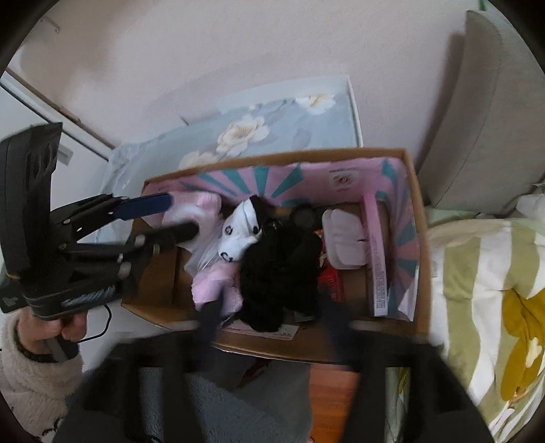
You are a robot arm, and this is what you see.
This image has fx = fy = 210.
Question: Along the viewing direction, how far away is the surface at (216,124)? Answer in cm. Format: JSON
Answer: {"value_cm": 40.5}

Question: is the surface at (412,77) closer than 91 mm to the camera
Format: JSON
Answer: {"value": false}

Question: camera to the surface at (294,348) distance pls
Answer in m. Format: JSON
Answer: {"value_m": 0.133}

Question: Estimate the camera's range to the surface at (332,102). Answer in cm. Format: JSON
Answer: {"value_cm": 31.2}

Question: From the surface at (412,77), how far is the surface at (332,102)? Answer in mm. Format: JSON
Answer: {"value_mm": 161}

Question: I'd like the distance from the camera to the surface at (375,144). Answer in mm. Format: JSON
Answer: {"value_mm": 425}

